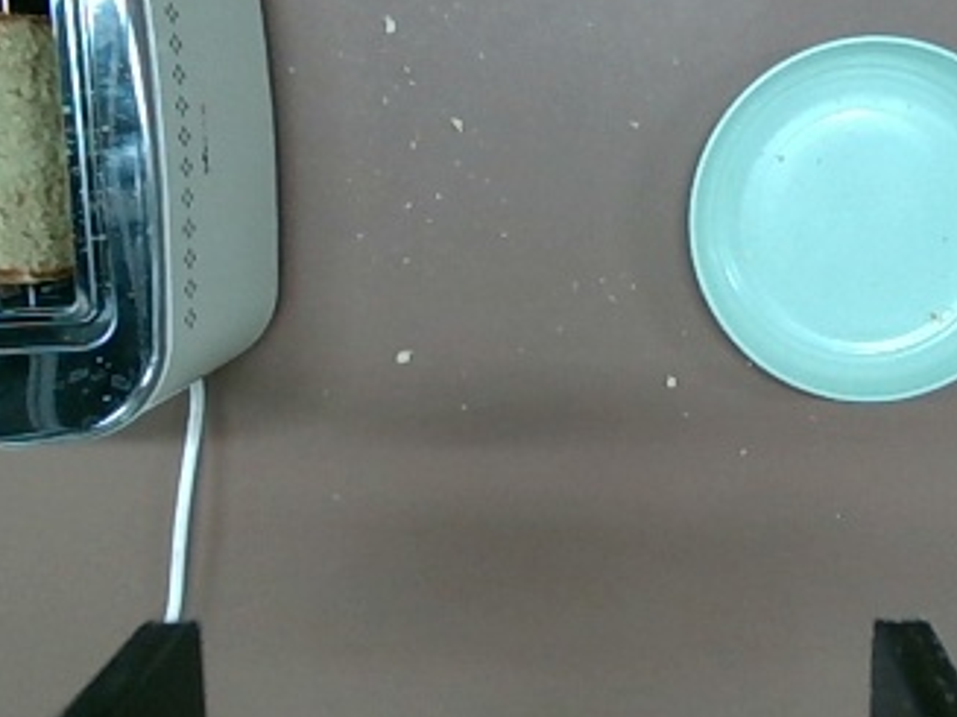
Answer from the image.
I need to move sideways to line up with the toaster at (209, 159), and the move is 0.174m left.
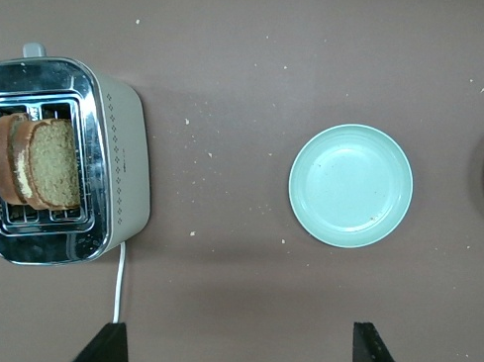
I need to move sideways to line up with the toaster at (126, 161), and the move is 0.179m left.
